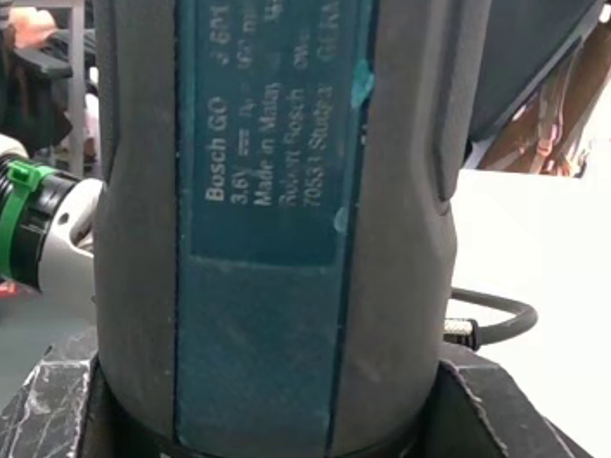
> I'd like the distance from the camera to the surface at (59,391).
65 millimetres
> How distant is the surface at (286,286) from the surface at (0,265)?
244 millimetres
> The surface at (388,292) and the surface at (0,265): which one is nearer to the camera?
the surface at (388,292)
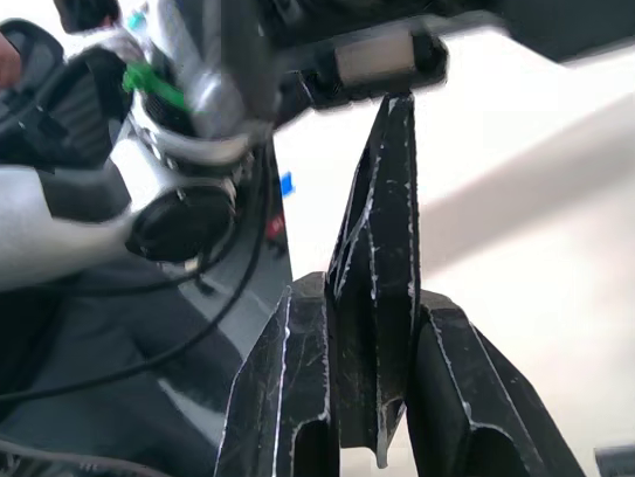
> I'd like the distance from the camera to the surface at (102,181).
273 millimetres
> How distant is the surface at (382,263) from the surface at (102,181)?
247 millimetres
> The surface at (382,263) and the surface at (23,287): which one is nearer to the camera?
the surface at (382,263)
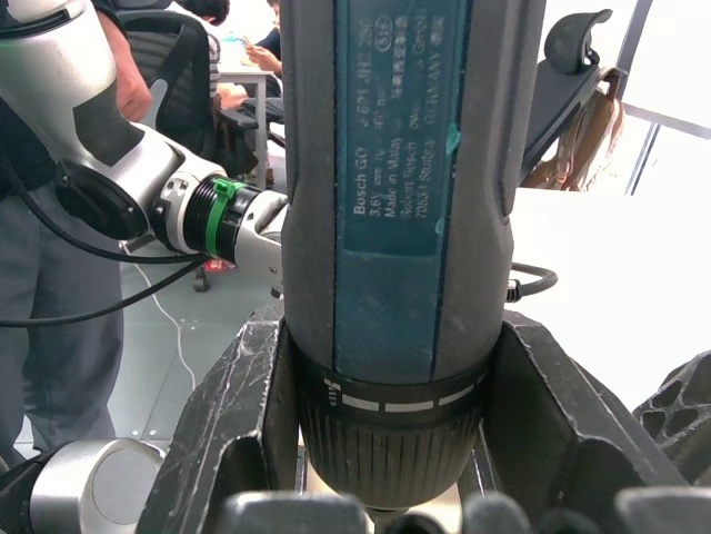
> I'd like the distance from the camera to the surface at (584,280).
397 millimetres
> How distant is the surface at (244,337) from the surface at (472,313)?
36 millimetres
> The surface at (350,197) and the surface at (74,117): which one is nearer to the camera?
the surface at (350,197)
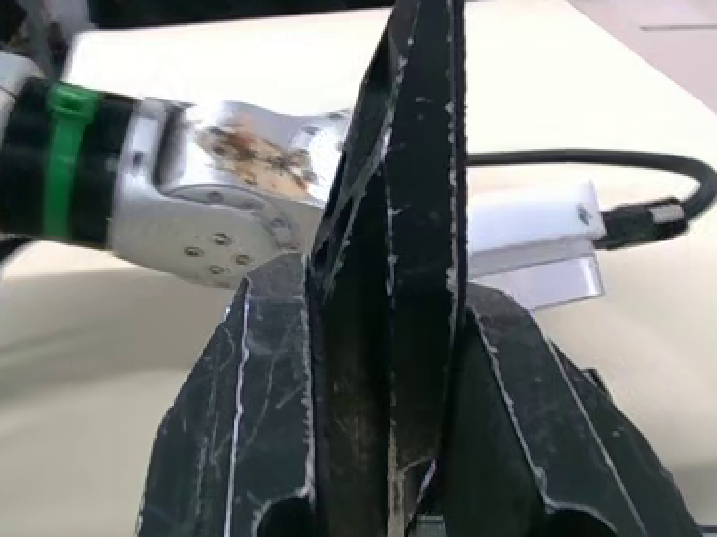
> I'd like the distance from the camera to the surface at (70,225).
245 millimetres
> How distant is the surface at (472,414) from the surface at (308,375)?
17 millimetres
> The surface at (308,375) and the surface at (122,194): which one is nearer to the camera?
the surface at (308,375)
